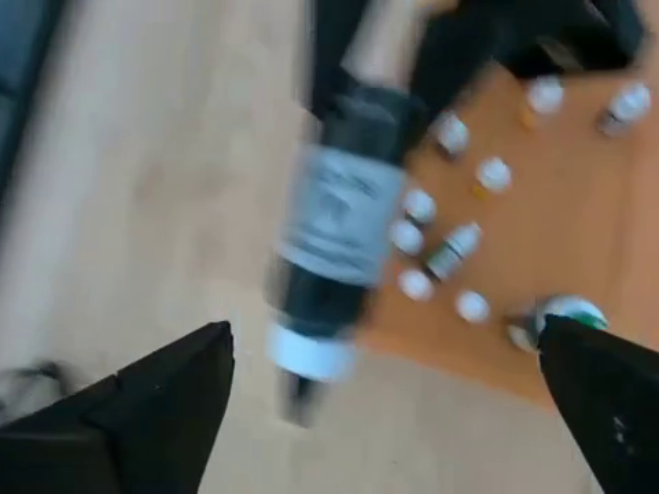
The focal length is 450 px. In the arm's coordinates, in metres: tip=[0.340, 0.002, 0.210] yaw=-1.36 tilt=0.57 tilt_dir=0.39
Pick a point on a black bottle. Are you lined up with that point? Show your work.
Black bottle: pixel (334, 249)
Where the gripper would land: (391, 342)
Gap right in the picture: about -0.016 m
Gap up in the picture: about 0.026 m
Picture right, in the arm's axes = (cos(yaw), sin(yaw)) = (cos(-1.36), sin(-1.36)) = (0.209, -0.978)
Picture up, in the arm's axes = (-sin(yaw), cos(yaw)) = (0.978, 0.209)
Move = gap right * picture right + gap up * picture up = -0.016 * (0.209, -0.978) + 0.026 * (0.978, 0.209) = (0.022, 0.021) m
Goal = tip + move = (0.340, 0.002) + (0.022, 0.021) = (0.362, 0.023) m
Length of the move = sqrt(0.022^2 + 0.021^2) = 0.030 m
Lined up (within 0.02 m)? 0.030 >= 0.02, so no
